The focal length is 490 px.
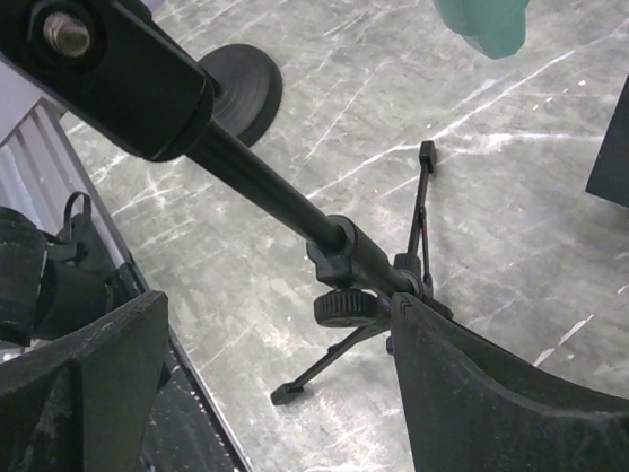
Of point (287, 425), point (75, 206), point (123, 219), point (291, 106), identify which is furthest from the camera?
point (75, 206)

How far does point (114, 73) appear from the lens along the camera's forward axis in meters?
0.077

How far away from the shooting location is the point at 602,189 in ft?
0.820

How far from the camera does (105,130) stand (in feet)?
0.274

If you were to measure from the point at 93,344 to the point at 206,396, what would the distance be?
27.3cm

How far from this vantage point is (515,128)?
1.043 feet

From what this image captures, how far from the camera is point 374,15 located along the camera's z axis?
15.60 inches

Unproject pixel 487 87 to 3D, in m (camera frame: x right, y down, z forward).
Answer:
(0.116, -0.100, 0.335)

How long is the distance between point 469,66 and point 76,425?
33.6cm

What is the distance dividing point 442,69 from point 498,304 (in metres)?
0.172

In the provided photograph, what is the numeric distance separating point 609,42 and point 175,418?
0.384 metres

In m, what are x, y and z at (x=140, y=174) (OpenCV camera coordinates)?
(-0.164, -0.058, 0.456)

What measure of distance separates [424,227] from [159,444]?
245mm

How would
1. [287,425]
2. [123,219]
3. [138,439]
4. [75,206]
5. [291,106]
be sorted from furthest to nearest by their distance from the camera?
[75,206], [123,219], [291,106], [287,425], [138,439]

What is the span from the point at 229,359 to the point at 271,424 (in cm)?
5.6

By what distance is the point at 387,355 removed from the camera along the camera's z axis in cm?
30.6

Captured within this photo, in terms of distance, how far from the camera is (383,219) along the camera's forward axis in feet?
1.104

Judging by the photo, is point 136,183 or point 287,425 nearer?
point 287,425

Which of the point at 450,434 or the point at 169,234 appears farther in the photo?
the point at 169,234

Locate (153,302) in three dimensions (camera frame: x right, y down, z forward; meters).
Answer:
(-0.045, 0.018, 0.133)

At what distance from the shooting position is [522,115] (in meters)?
0.319

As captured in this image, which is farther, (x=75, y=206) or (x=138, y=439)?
(x=75, y=206)

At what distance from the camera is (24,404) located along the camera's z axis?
71 mm
